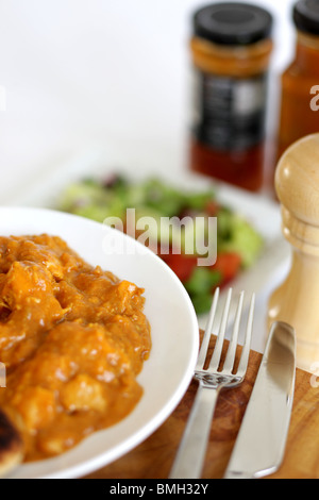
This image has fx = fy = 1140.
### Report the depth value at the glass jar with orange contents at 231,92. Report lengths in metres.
0.934

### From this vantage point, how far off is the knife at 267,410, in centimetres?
57.6

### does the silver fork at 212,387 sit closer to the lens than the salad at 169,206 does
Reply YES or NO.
YES

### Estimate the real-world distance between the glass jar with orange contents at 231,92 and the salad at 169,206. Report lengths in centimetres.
10.9

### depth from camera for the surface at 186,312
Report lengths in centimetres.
58.2

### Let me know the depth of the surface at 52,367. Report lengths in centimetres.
54.6

